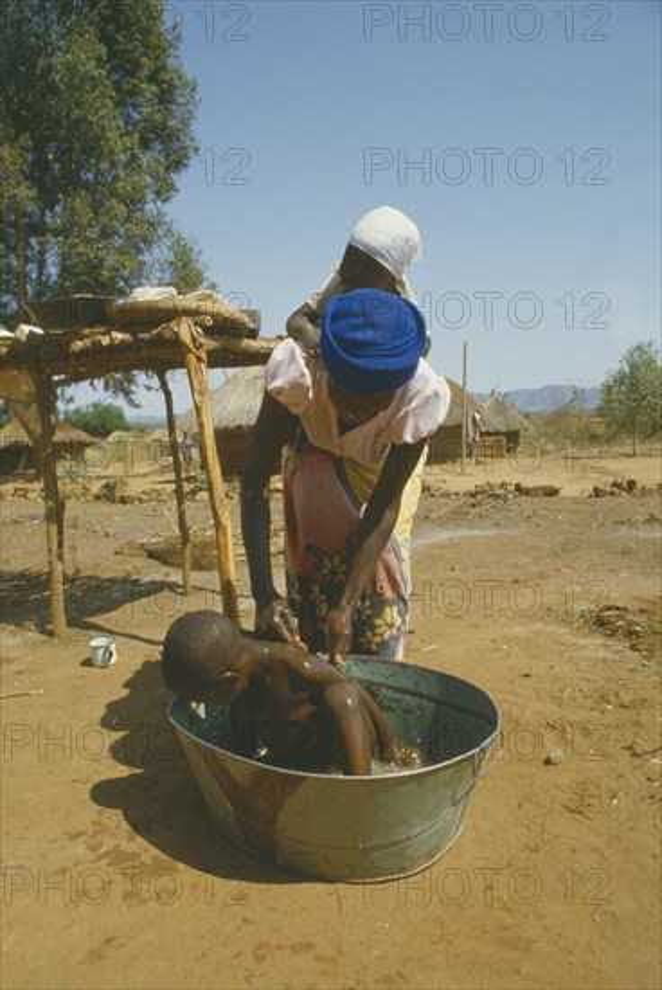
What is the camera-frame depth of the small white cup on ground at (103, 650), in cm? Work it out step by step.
Edge pixels: (103, 636), (103, 667)
Actual span across the line of sight ~ 19.9 cm
Span in the image = 667 - 636 = 31 px
Focal length ~ 730 px
Depth = focal length * actual span / span in the image = 730 * 19.9 / 31 = 468.6 cm
